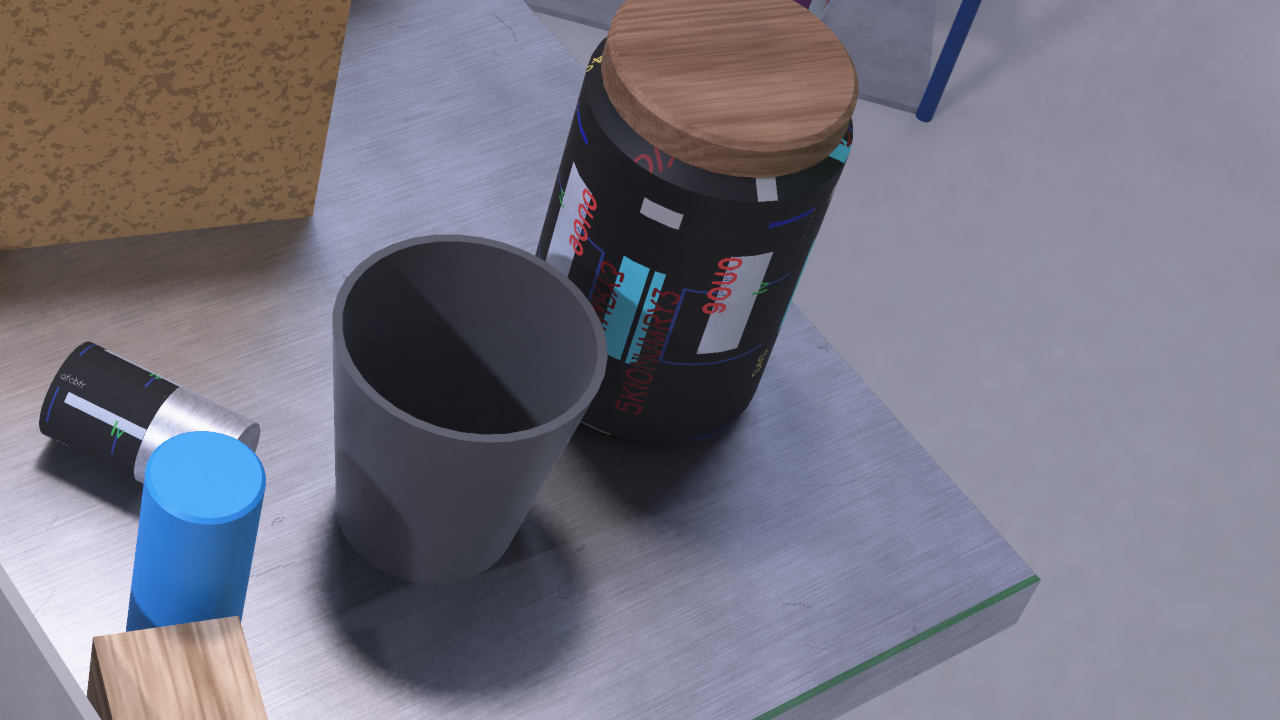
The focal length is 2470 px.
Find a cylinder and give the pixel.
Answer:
[195,531]

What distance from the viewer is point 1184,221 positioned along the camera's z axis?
218.3 cm

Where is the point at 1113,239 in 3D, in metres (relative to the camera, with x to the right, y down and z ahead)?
(0.411, -0.105, 2.145)

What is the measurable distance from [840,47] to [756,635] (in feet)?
0.628

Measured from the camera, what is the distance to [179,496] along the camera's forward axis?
2.261 ft

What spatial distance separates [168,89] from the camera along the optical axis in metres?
0.812

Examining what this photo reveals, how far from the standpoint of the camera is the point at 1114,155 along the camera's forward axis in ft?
7.291

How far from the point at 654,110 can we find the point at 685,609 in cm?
16.7

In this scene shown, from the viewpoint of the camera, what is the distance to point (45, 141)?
0.810 m

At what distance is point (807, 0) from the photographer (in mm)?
2214

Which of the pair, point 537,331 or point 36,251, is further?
point 36,251

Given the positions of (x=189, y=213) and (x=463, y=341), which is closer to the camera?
(x=463, y=341)

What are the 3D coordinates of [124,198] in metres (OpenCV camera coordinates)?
(-0.176, -0.055, 0.843)

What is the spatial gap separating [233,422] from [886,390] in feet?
4.043

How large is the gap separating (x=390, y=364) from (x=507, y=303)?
4.4cm

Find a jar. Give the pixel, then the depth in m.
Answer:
(697, 200), 0.757 m

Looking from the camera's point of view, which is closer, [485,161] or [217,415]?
[217,415]

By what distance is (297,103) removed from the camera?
0.839 meters

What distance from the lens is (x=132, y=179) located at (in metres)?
0.838
